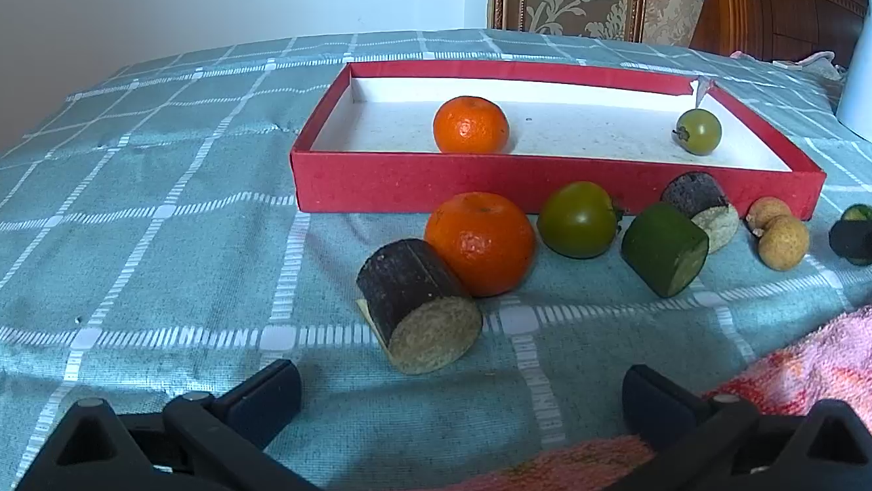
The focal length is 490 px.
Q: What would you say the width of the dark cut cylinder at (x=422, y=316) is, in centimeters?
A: Close to 3.1 centimeters.
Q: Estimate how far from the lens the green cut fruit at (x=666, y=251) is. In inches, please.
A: Estimated at 7.3 inches.
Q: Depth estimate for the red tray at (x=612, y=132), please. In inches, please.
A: Looks like 13.5 inches.
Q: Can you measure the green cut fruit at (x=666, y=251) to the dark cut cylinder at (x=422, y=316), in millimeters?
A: Approximately 104 millimeters.
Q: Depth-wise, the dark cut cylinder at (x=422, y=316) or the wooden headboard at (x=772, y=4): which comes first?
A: The dark cut cylinder is nearer.
